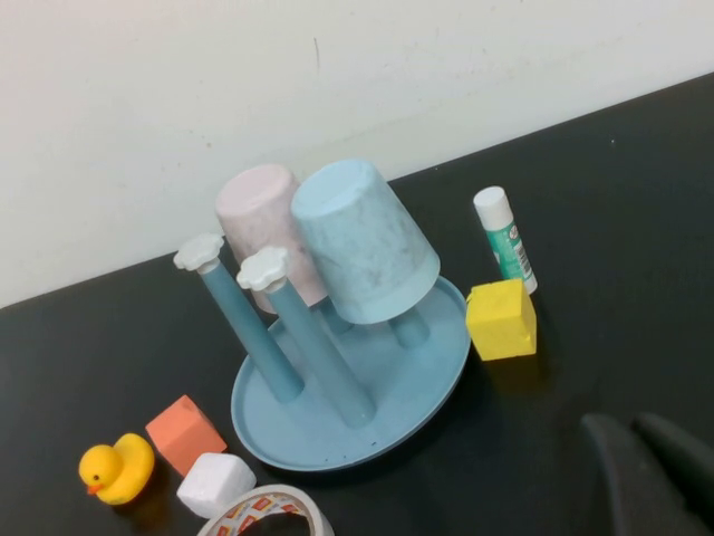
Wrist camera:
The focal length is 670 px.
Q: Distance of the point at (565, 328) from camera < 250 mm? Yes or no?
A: no
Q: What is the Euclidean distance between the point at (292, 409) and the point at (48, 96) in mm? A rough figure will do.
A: It comes to 335 mm.
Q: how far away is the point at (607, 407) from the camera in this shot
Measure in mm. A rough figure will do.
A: It's roughly 323 mm from the lens.
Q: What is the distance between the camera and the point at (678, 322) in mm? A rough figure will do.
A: That's 341 mm.
